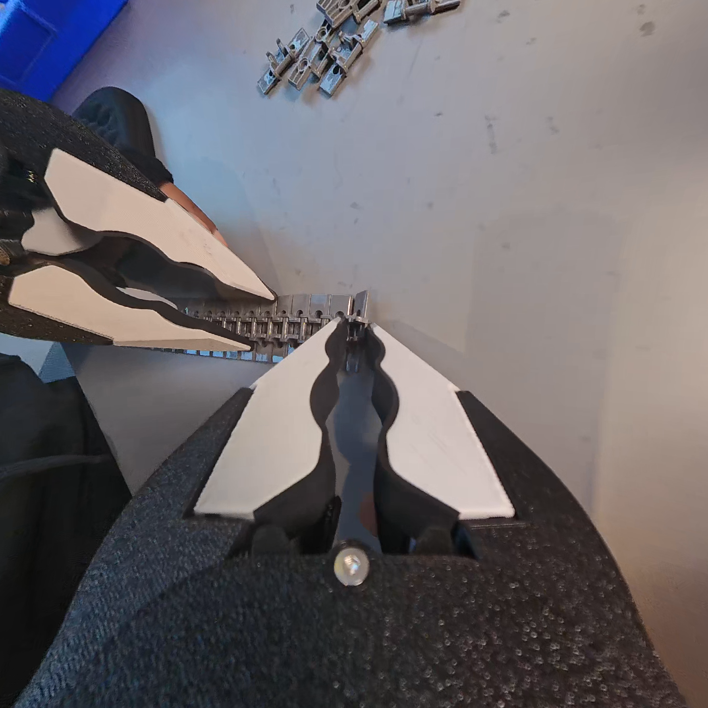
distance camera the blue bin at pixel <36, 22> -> about 26.4 cm
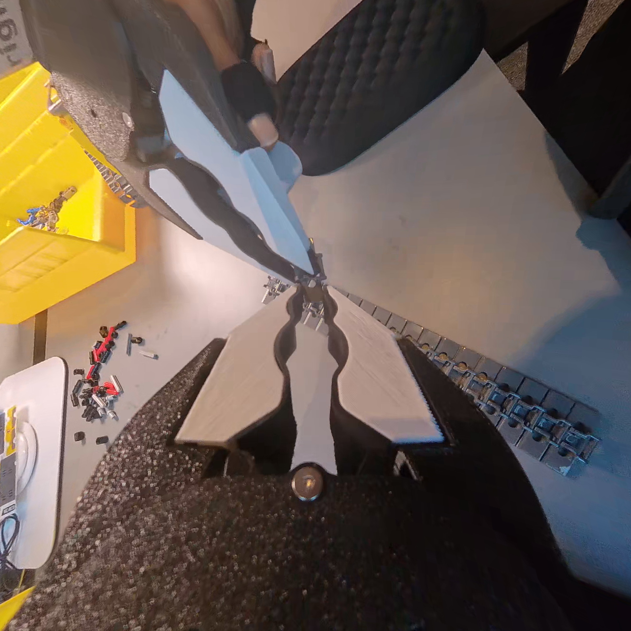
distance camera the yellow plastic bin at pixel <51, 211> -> about 41.5 cm
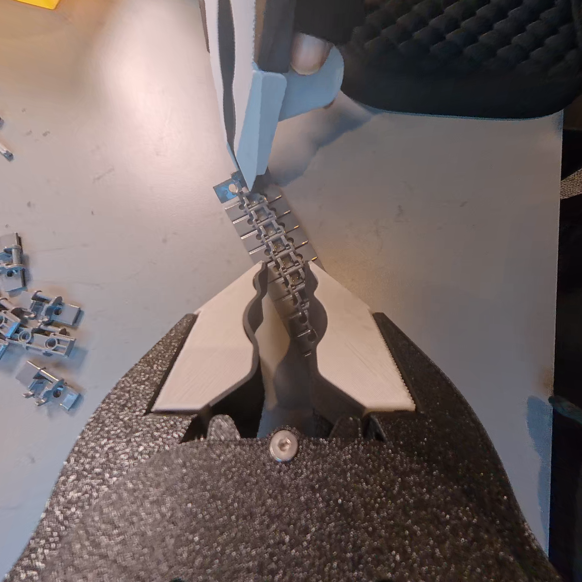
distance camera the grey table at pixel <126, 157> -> about 17.1 cm
